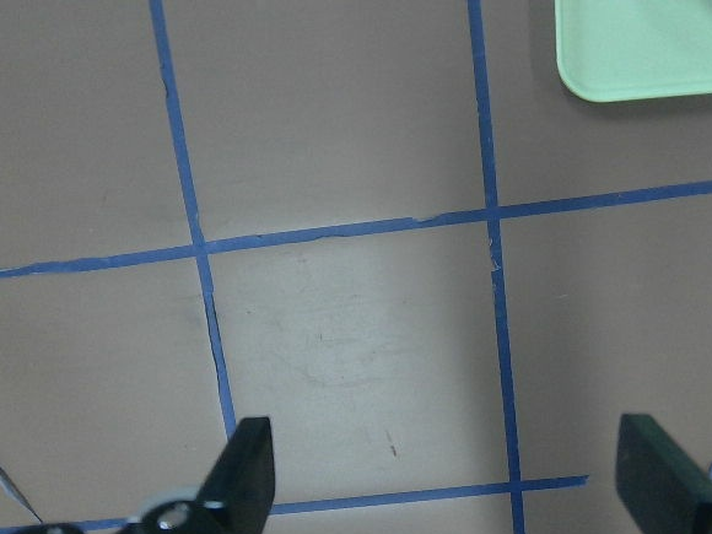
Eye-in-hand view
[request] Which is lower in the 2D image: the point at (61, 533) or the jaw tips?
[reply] The point at (61, 533)
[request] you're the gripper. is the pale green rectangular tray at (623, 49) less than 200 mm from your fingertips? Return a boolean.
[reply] False
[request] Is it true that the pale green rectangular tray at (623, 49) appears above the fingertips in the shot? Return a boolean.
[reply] True
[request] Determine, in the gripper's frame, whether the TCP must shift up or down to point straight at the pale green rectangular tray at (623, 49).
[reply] Up
